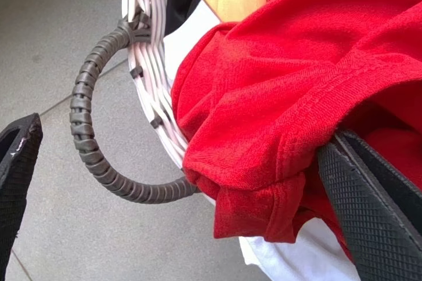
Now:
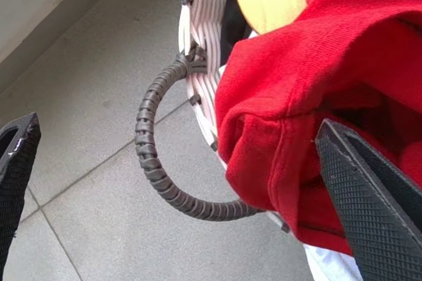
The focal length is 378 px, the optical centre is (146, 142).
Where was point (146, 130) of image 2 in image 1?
[83, 107]
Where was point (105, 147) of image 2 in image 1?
[35, 105]
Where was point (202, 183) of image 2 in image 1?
[135, 147]
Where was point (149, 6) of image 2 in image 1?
out of view
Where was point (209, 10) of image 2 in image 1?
out of view
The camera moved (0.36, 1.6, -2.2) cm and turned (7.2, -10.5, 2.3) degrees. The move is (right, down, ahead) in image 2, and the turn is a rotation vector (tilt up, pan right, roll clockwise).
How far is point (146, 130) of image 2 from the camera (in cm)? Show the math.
Match in image 1: (83, 107)
Lens distortion: small
Corrected for the turn = (83, 107) rotated by (-7.2, 10.5, -2.3) degrees = (153, 156)
Disparity in y = 156 − 130 = 26 px
Pixels from centre = 156 − 142 = 14 px
Depth = (focal length × move down − pixels from centre × move ahead) ÷ disparity = (378 × 1.6 − 14 × (-2.2)) ÷ 26 = (604.8 − (-30.8)) ÷ 26 = 635.6 ÷ 26 = 24.4 cm
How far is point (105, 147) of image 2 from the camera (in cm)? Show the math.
Match in image 1: (35, 105)
Lens distortion: small
Corrected for the turn = (35, 105) rotated by (-7.2, 10.5, -2.3) degrees = (107, 156)
Disparity in y = 156 − 147 = 9 px, too small to triangulate
Depth by eye ≈ 70.1 cm
